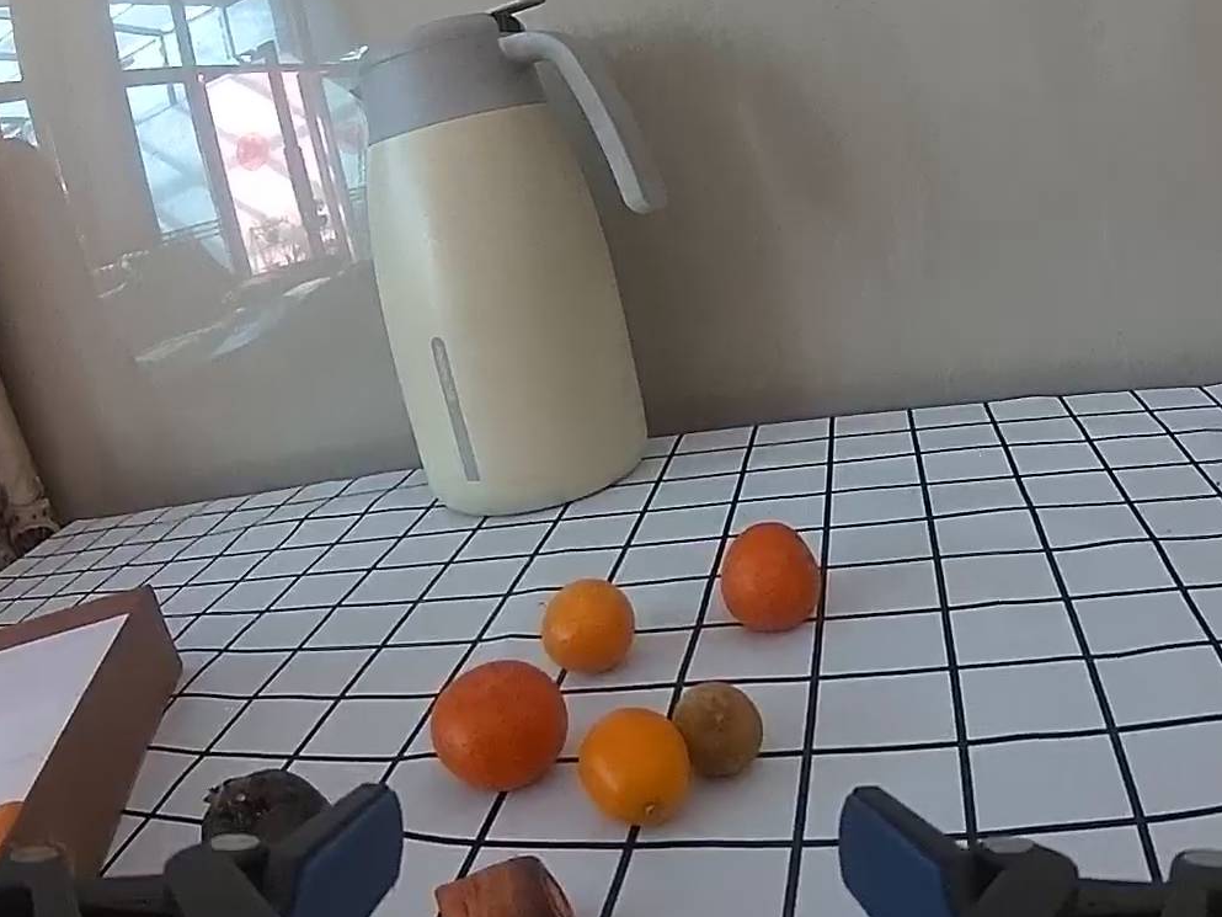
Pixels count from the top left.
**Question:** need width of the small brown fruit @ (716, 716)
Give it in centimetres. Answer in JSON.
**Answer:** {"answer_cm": 2.2}

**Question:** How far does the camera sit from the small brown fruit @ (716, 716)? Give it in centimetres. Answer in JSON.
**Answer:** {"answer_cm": 25.7}

